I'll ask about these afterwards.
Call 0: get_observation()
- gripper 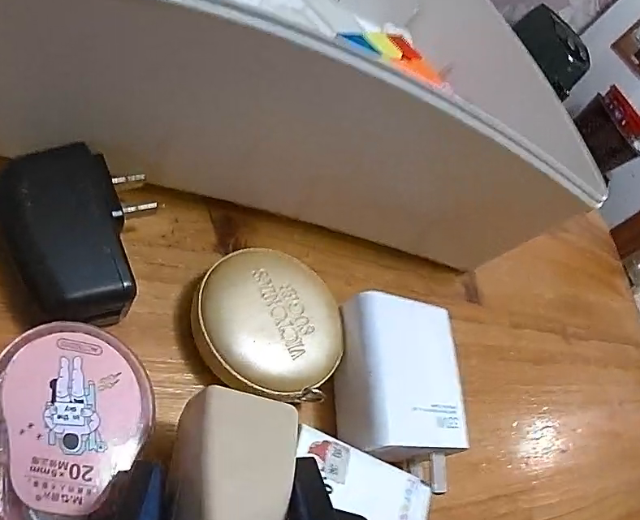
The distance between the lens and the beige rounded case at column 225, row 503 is 93 millimeters.
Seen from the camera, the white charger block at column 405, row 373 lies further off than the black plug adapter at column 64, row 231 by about 37 millimeters.
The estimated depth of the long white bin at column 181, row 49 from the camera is 122 millimeters.
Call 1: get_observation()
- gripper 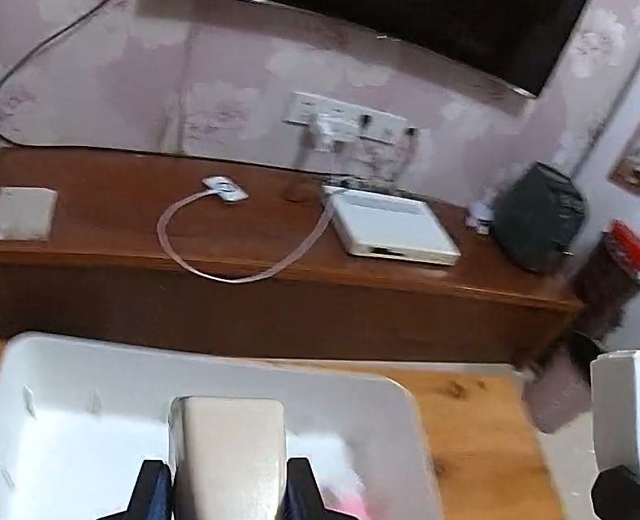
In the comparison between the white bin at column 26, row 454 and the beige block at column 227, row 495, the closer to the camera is the beige block.
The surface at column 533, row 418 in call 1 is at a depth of 1511 millimeters.
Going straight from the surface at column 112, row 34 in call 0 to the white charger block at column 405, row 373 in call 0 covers 135 millimeters.
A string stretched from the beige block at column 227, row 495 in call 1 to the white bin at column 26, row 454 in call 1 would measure 301 millimeters.
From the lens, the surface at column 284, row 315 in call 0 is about 158 millimeters away.
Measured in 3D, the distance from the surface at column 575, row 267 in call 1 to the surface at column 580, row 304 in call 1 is 287 millimeters.
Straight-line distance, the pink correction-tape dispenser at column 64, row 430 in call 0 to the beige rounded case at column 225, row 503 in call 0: 46 millimeters.
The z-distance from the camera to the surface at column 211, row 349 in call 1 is 1160 millimeters.
